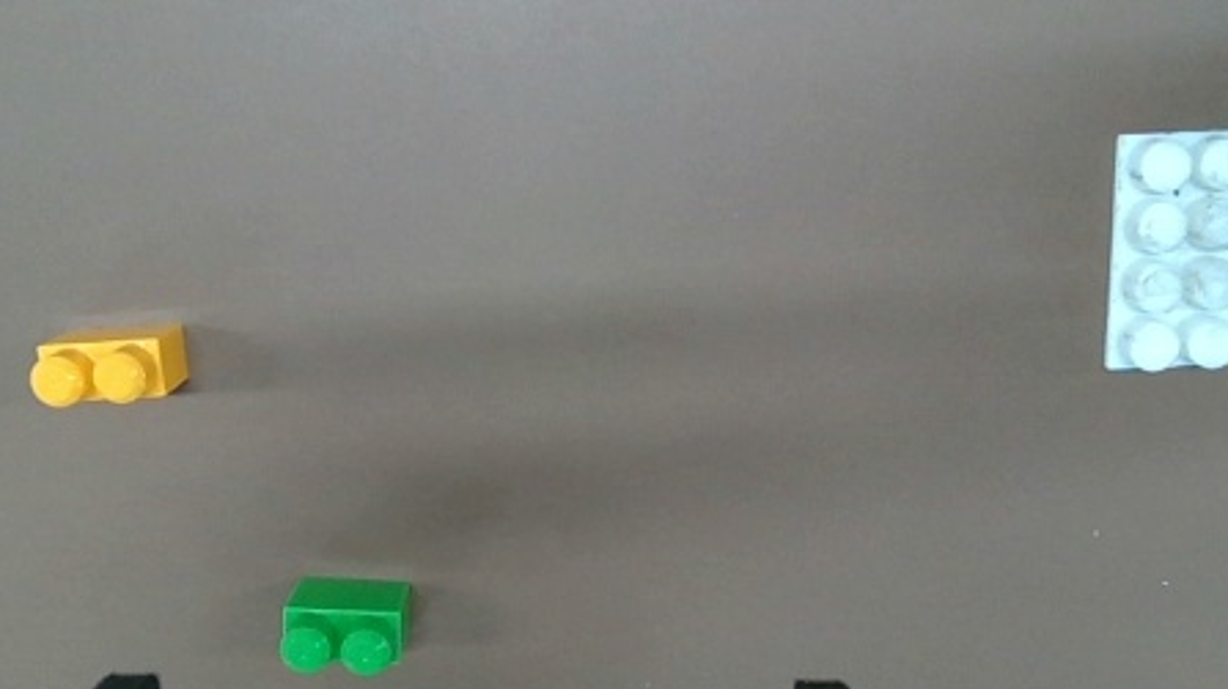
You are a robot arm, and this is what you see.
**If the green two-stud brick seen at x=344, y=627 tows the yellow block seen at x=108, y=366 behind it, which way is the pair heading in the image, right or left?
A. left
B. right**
B. right

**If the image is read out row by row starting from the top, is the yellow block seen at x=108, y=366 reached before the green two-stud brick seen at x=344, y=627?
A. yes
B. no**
A. yes

